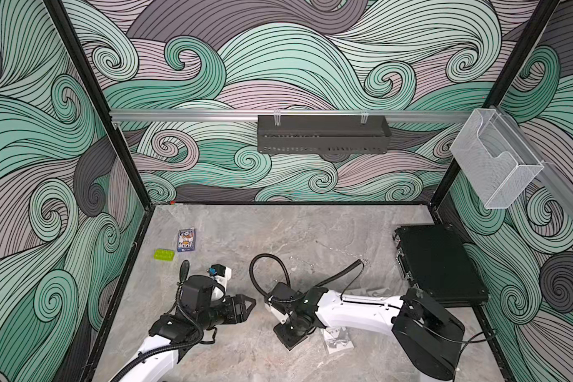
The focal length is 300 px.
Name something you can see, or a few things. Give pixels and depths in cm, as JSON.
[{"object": "green toy building brick", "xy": [166, 255], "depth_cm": 105.5}, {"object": "blue playing card box", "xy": [186, 237], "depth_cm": 110.4}]
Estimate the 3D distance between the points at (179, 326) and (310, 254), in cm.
58.3
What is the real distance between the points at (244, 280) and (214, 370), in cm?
29.0
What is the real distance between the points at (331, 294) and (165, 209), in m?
0.846
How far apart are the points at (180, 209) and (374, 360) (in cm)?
88.5
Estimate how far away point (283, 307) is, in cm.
71.2
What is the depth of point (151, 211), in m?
1.241
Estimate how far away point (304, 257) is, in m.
1.079
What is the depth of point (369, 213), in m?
1.204
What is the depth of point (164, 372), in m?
0.546
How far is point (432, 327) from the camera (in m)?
0.511
